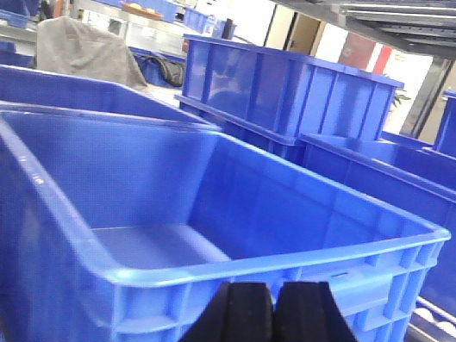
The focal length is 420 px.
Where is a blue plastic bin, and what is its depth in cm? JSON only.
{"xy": [291, 94], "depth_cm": 81.0}
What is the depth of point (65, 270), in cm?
24.6
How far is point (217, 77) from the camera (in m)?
0.93
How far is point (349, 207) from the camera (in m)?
0.47
